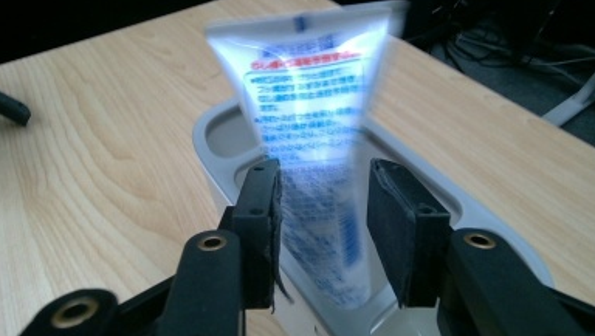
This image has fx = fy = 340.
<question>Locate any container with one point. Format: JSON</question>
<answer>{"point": [217, 144]}</answer>
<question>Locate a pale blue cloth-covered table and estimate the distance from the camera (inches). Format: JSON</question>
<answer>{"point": null, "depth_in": null}</answer>
